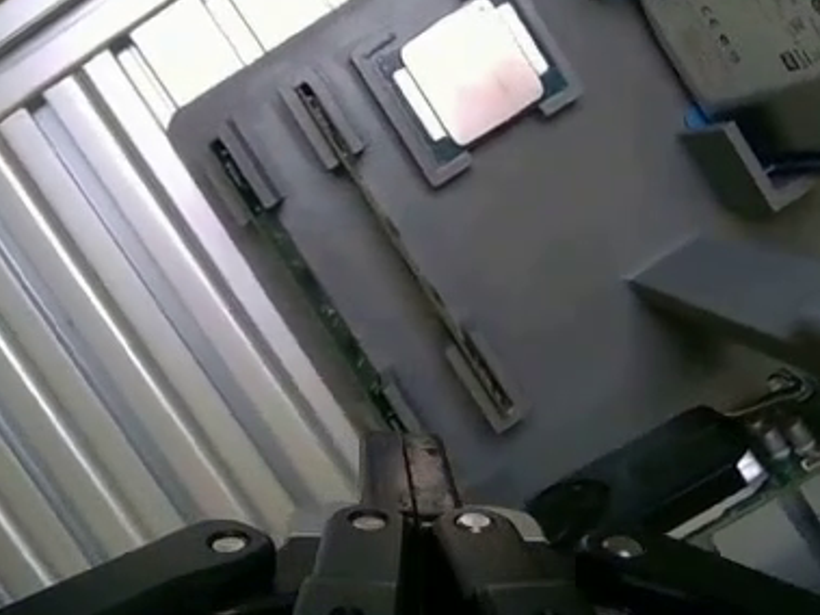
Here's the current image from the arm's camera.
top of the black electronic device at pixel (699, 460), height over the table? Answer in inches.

3.2 inches

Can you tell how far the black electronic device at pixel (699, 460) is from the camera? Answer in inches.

10.1 inches

